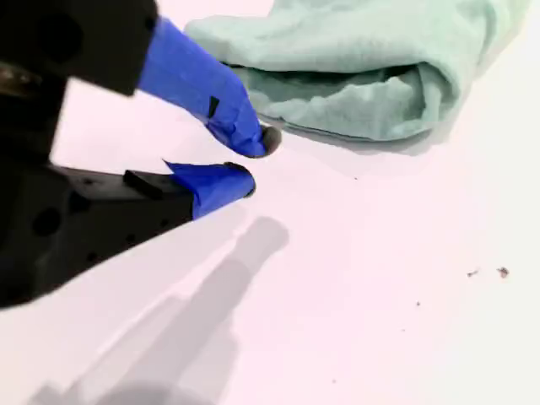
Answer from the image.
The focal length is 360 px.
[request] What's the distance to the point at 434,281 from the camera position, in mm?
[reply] It's about 122 mm away.
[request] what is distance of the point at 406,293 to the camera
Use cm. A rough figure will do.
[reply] 12 cm, roughly.
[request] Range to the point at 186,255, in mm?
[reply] About 172 mm.
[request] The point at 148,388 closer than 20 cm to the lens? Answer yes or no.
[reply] Yes.
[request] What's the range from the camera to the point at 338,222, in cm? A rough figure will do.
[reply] I'd estimate 15 cm.
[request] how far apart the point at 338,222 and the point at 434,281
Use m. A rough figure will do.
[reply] Around 0.05 m.
